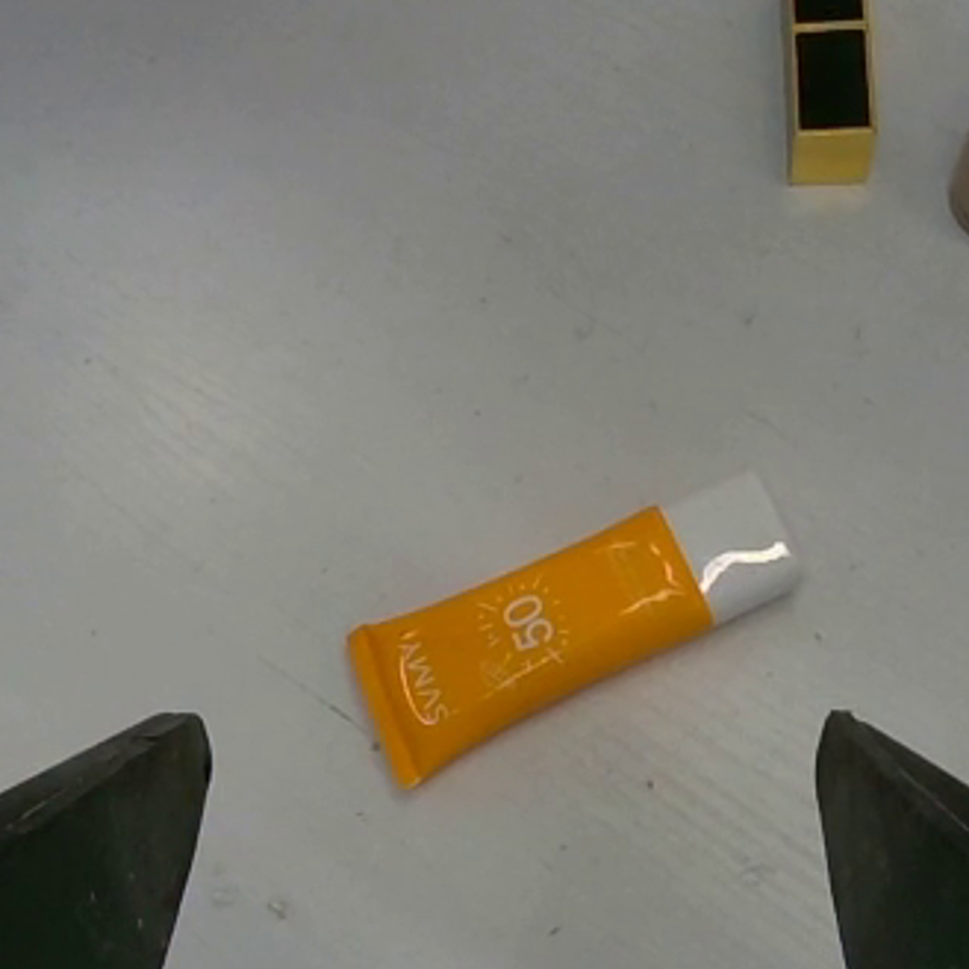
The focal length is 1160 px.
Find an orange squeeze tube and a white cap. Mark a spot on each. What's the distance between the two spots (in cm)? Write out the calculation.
Orange squeeze tube: pixel (449, 672), depth ≈ 29.5 cm
White cap: pixel (728, 528), depth ≈ 29.3 cm
Gap in the image plane ≈ 8.0 cm
Depth gap = 29.5 − 29.3 = 0.2 cm
Distance = √(gap in the image plane² + depth gap²) = √(8.0² + 0.2²) = 8.0 cm
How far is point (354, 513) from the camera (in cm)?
32.6
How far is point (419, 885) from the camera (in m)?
0.294
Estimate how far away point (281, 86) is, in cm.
37.1
